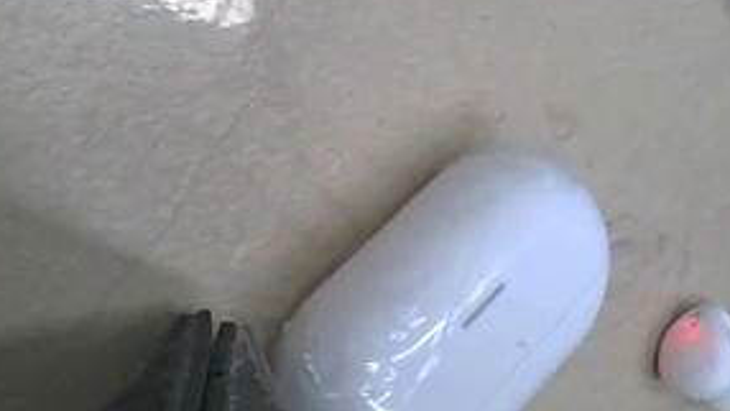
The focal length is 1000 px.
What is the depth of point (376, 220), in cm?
16.8
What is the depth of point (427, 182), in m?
0.173
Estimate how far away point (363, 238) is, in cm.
16.4
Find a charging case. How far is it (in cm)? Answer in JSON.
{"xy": [430, 340], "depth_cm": 14.7}
